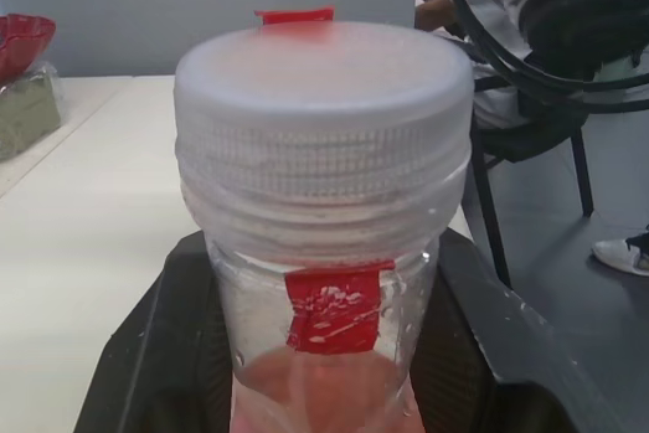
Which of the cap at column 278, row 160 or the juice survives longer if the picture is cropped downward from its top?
The juice
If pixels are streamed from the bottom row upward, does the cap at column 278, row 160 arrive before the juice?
No
